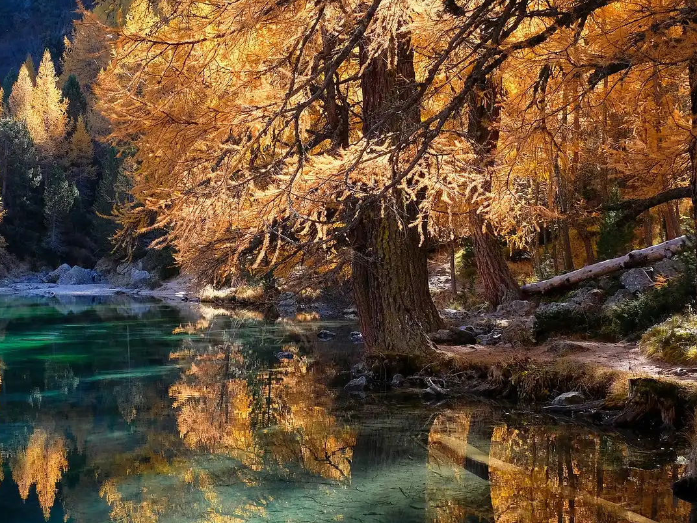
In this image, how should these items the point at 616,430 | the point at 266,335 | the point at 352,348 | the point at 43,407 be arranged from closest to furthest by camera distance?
the point at 616,430, the point at 43,407, the point at 352,348, the point at 266,335

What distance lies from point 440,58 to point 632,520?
348 cm

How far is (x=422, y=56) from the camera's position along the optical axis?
999cm

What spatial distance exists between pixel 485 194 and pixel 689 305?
4.63 m

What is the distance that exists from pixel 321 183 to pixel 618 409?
4414mm

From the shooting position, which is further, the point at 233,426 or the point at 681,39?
the point at 233,426

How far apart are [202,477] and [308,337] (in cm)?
1132

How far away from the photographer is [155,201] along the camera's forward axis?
8.58 metres

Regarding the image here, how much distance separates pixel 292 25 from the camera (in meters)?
7.10

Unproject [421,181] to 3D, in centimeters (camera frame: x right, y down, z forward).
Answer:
(68, -76, 837)

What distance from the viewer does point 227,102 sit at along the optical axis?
8837 mm

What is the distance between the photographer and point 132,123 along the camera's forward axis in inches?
363

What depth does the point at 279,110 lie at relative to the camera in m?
6.33

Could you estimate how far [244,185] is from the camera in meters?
6.53

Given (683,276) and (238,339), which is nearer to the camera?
(683,276)

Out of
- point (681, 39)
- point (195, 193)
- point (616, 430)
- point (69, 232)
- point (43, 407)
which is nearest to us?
point (681, 39)

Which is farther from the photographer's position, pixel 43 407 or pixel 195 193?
pixel 43 407

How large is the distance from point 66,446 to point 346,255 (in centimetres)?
392

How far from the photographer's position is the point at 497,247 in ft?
51.6

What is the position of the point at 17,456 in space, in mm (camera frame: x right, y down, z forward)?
(-3398, 2012, 8719)

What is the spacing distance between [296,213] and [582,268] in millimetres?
8831

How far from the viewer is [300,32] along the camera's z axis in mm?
7390

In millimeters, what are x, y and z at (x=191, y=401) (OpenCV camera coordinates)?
(-2112, 1885, 11626)
